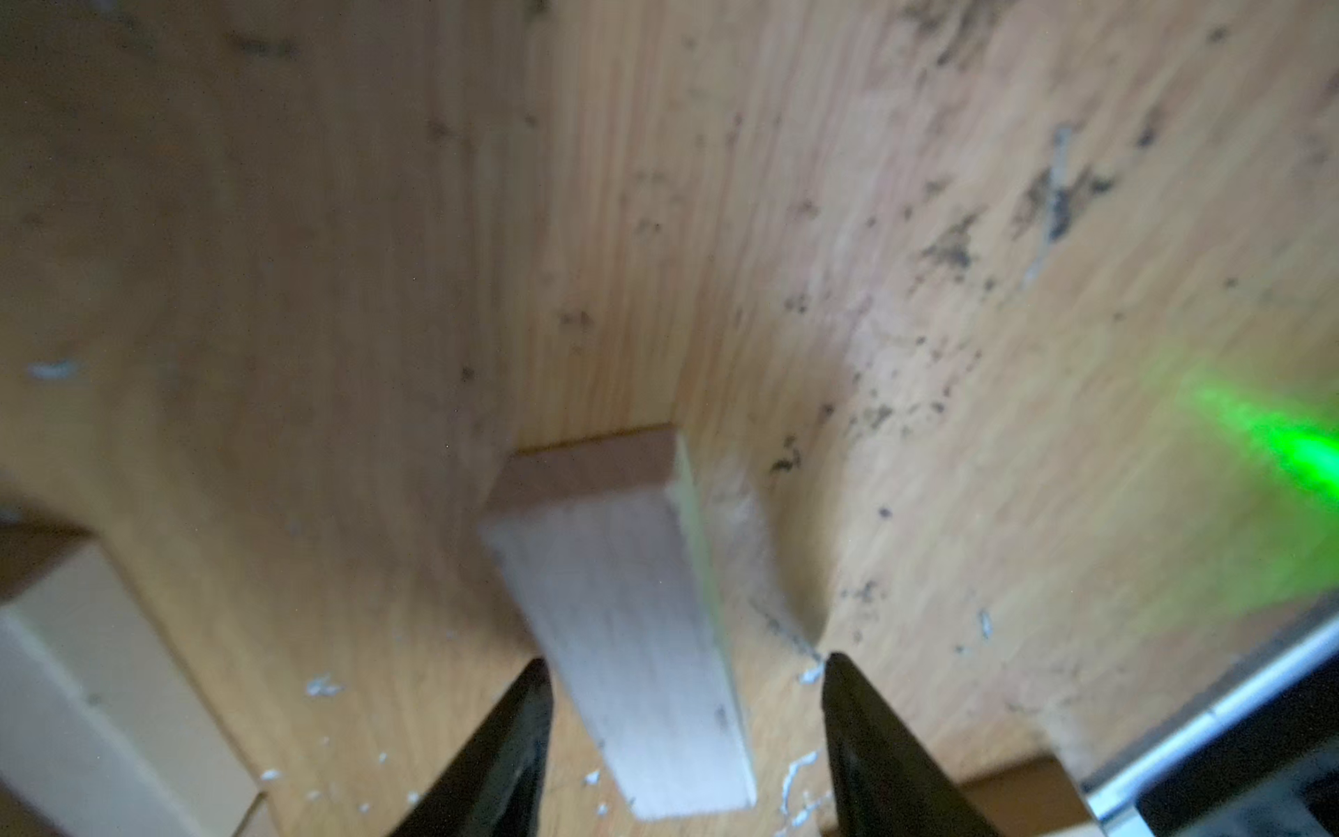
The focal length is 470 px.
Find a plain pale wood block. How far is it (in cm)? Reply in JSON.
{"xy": [593, 521], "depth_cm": 6.6}
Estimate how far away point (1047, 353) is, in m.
0.068
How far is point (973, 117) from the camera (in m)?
0.054
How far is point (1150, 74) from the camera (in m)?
0.052
